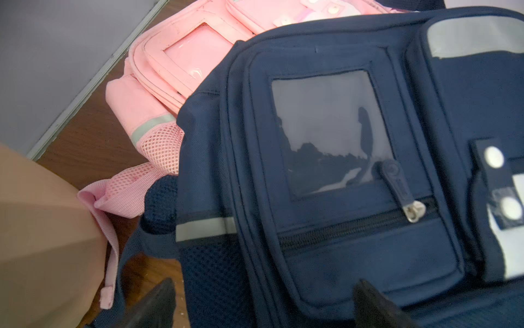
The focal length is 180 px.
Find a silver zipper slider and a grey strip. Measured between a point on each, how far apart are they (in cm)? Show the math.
Silver zipper slider: at (392, 171), depth ≈ 12.0 cm
Grey strip: at (466, 35), depth ≈ 13.8 cm
Difference in the image plane ≈ 11.8 cm
Depth difference = 13.8 − 12.0 = 1.8 cm
Straight-line distance = √(difference in the image plane² + depth difference²) = √(11.8² + 1.8²) = 11.9 cm
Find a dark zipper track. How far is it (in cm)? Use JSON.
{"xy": [393, 217], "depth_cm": 11.4}
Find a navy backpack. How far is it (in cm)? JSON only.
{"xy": [352, 124], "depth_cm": 13.1}
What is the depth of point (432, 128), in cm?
12.6
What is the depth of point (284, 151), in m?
0.123
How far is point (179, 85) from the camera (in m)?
0.187
